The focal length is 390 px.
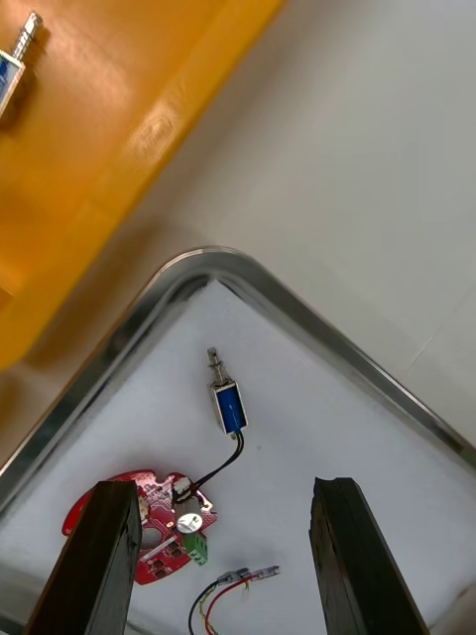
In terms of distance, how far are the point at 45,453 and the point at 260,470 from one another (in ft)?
0.439

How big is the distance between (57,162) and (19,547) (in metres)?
0.234

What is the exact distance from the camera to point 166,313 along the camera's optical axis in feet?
0.749

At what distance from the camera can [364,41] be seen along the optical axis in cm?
22.2

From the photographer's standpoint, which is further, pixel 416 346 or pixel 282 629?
pixel 282 629

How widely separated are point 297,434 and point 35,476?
166mm

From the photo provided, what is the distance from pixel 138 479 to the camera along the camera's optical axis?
9.25 inches

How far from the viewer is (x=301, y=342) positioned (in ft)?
0.810

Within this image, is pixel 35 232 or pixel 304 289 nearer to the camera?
pixel 35 232

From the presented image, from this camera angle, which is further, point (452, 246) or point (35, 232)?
point (452, 246)

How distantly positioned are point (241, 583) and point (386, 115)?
325mm

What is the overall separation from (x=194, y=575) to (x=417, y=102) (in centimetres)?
34.0

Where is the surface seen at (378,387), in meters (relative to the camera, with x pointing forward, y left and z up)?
(0.230, -0.089, -0.047)

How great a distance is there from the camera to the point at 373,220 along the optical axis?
24.3cm

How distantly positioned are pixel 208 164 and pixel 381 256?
122mm

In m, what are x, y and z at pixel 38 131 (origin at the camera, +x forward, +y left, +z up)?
(0.203, 0.100, 0.093)

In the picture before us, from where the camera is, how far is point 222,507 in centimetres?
26.0

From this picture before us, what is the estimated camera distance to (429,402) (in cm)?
27.4

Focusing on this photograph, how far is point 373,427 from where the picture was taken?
0.876 feet

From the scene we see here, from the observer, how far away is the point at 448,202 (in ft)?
0.816

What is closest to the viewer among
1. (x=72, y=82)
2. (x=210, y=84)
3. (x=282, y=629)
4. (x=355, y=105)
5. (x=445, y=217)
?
(x=210, y=84)

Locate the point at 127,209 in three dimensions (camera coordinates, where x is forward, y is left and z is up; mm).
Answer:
(156, 41, 39)

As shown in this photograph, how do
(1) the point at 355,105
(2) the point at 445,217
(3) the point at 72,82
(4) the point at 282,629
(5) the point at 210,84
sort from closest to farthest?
(5) the point at 210,84
(3) the point at 72,82
(1) the point at 355,105
(2) the point at 445,217
(4) the point at 282,629
